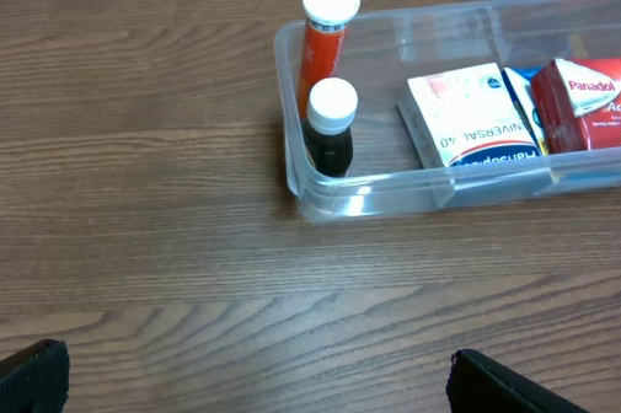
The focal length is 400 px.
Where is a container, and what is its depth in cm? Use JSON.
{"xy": [416, 42], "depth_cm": 31.0}
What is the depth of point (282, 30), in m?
0.281
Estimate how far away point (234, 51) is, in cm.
39.8
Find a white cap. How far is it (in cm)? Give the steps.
Pixel: (333, 94)
Opposite edges: (332, 78), (332, 134)
Span in the image = 134 - 78 = 56 px
Real span ≈ 3.4 cm
Depth = focal length * real span / span in the image = 400 * 3.4 / 56 = 24.3 cm
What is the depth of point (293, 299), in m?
0.316
